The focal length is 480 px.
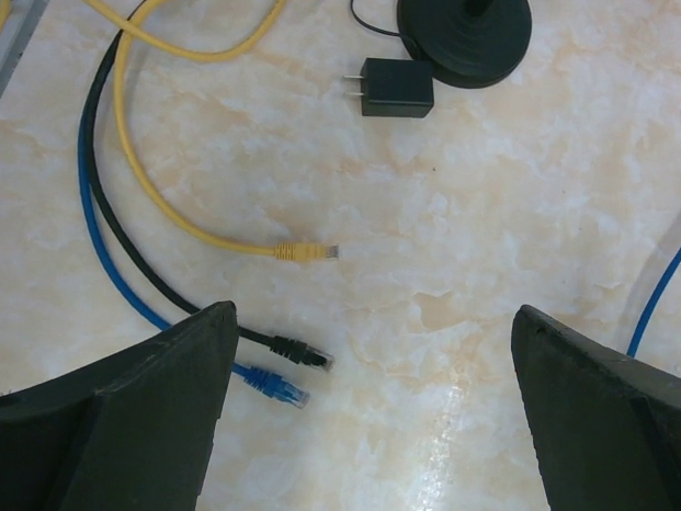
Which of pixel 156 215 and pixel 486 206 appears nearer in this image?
pixel 156 215

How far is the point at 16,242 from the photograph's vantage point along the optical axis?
1.018 feet

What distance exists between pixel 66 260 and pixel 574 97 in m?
0.40

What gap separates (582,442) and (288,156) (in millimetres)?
284

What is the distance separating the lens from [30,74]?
1.057ft

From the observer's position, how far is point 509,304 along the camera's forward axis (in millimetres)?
355

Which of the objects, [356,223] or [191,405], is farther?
[356,223]

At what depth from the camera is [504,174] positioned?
0.37 metres

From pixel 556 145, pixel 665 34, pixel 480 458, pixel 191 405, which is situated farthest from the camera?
pixel 665 34

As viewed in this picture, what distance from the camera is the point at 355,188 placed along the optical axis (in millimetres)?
347

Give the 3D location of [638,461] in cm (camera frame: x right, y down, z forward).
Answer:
(4.9, 3.4, 7.4)

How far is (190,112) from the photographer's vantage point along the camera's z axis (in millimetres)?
335

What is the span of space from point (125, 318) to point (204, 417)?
21.7 cm

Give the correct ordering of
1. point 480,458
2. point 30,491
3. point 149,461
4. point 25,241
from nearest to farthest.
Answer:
1. point 30,491
2. point 149,461
3. point 25,241
4. point 480,458

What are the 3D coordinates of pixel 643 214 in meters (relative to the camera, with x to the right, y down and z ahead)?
(0.255, -0.035, 0.381)

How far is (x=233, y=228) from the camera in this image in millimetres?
331

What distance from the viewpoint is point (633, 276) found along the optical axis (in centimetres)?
37.3

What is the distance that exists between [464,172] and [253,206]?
0.527 ft

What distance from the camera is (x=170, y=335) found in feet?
0.38

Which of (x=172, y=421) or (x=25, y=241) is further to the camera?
(x=25, y=241)

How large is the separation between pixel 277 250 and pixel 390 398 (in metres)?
0.13

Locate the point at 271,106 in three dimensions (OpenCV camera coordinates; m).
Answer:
(-0.049, -0.107, 0.344)

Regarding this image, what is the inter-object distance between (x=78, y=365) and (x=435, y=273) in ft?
0.81
